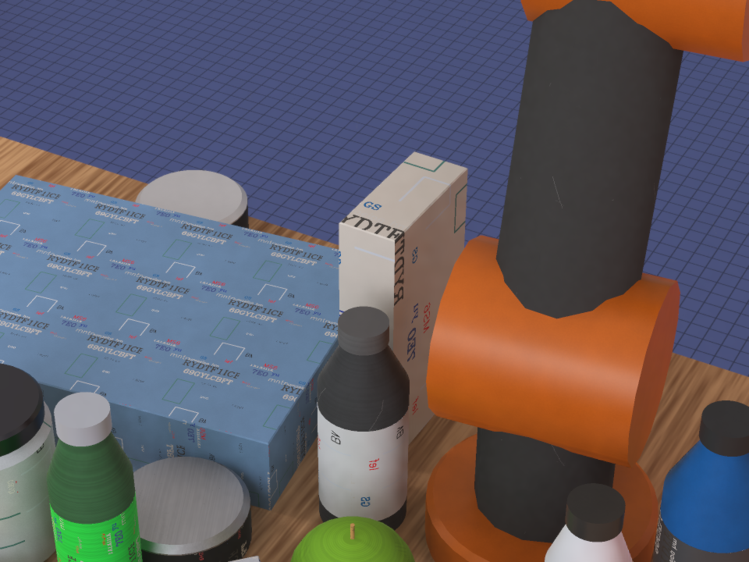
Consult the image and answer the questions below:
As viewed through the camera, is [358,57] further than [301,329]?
Yes

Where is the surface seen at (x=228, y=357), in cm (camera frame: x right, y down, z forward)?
(-9.4, 5.0, 113.4)

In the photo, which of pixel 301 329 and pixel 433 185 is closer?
pixel 433 185

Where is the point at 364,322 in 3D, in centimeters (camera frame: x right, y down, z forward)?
(-0.6, 2.4, 101.4)

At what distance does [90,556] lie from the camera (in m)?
0.98

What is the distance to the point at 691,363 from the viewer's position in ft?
4.01

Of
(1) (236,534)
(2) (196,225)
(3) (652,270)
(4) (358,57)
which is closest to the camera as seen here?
(1) (236,534)

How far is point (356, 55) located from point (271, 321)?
221.6 cm

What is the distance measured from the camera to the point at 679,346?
2623mm

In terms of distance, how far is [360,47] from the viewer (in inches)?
132.22

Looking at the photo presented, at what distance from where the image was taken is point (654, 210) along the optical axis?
9.568ft

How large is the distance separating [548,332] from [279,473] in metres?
0.24

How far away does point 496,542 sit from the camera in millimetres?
1031

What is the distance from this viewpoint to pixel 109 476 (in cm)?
95.3

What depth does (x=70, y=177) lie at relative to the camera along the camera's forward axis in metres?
1.41

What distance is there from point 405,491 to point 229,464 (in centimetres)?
11.1

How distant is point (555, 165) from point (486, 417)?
0.15m
